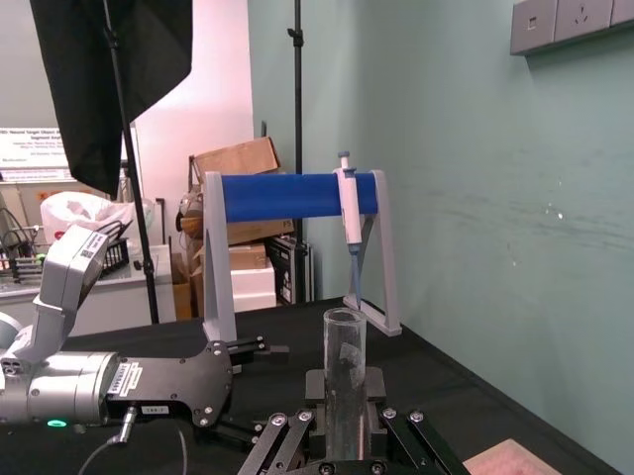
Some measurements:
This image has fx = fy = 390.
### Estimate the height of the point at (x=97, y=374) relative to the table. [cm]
14.5

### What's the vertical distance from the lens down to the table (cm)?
32.2

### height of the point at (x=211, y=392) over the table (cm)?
12.1

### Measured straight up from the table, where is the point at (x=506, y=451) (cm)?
6.1

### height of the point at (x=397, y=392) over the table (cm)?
0.0

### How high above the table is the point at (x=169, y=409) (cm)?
11.0

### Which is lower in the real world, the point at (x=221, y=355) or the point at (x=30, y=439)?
point at (x=30, y=439)

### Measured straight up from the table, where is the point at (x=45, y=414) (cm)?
12.1

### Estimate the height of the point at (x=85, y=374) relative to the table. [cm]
14.6

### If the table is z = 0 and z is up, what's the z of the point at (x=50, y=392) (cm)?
13.8

